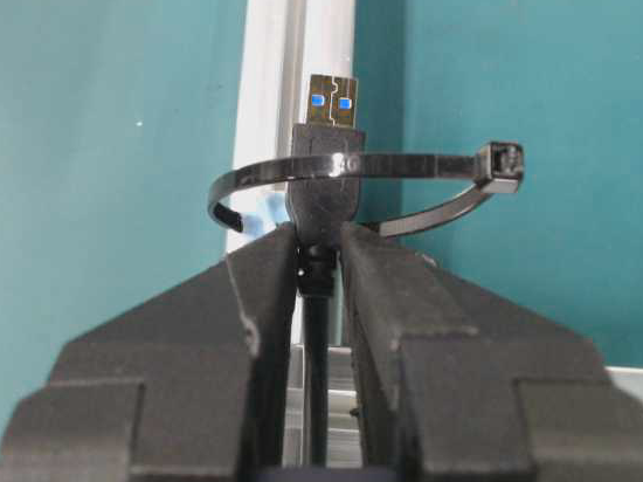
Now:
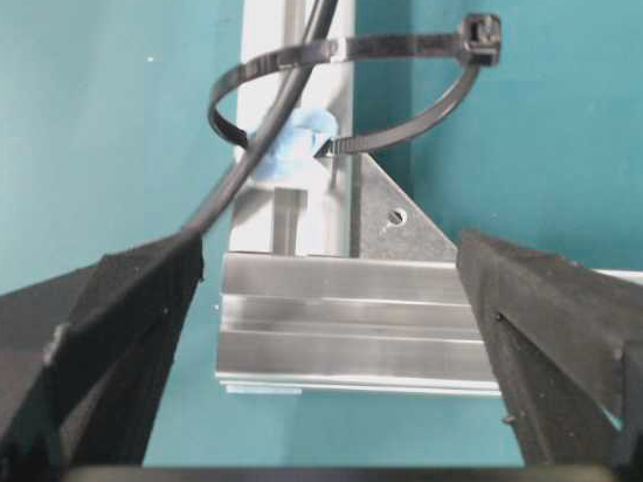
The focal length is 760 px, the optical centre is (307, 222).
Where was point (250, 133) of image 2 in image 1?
[247, 217]
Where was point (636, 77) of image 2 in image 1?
[624, 162]
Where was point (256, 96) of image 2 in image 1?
hidden
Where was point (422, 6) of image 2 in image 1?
[415, 81]
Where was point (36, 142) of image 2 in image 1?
[18, 205]
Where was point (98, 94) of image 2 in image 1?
[84, 157]
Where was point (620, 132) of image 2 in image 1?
[607, 217]
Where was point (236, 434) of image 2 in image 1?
out of view
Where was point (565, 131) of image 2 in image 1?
[554, 214]
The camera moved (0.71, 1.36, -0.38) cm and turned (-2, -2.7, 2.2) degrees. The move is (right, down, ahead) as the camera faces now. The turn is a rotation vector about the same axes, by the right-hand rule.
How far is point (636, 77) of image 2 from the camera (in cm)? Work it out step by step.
Match in image 1: (624, 162)
Lens distortion: small
With the camera's turn undone = (624, 162) rotated by (2, 2.7, -2.2) degrees = (665, 121)
Disparity in y = 121 - 77 = 44 px
Pixels from centre = 121 - 222 = -101 px
Depth = (focal length * move down - pixels from centre * move ahead) / disparity = (760 * 1.36 - (-101) * (-0.38)) / 44 = (1033.6 - 38.38) / 44 = 995.22 / 44 = 22.6 cm
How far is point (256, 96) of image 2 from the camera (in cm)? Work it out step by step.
Match in image 1: hidden, so can't triangulate
Depth by eye: about 19.3 cm
